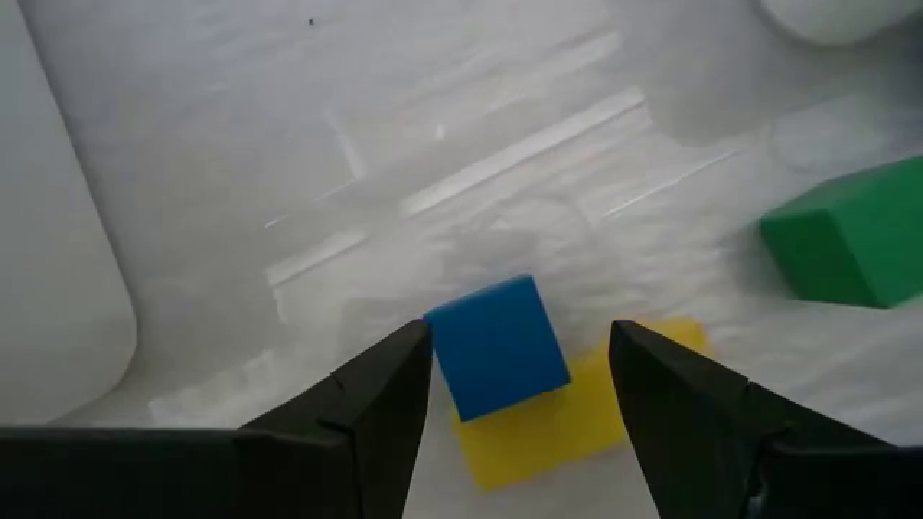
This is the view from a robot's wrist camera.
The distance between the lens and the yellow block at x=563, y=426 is 13.4 centimetres.
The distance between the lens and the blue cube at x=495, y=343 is 12.1 centimetres.
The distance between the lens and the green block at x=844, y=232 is 11.7 centimetres.
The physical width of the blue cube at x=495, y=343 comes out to 3.0 centimetres.
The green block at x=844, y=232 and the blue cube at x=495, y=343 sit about 9.3 centimetres from each other.
